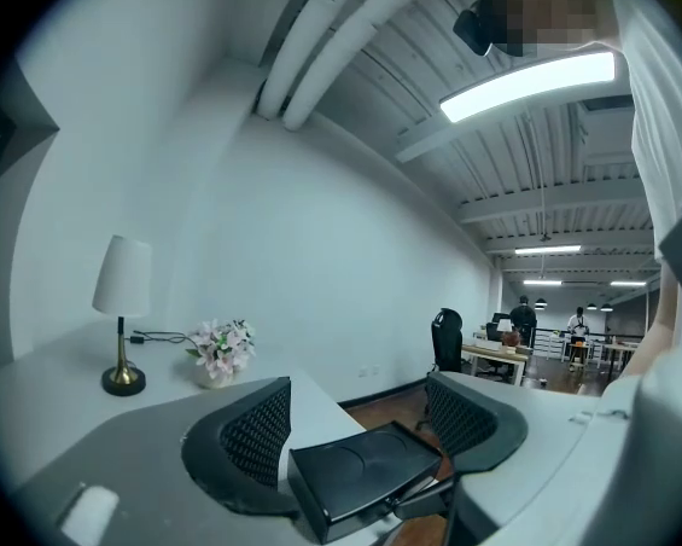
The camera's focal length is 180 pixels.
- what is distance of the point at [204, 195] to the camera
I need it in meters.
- 0.946 meters
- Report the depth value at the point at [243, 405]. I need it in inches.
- 2.8 inches
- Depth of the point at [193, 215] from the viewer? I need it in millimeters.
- 823 millimeters
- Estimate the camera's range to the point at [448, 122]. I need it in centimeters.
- 110.5 centimeters
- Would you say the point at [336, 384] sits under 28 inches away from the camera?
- No
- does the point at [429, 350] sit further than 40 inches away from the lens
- Yes
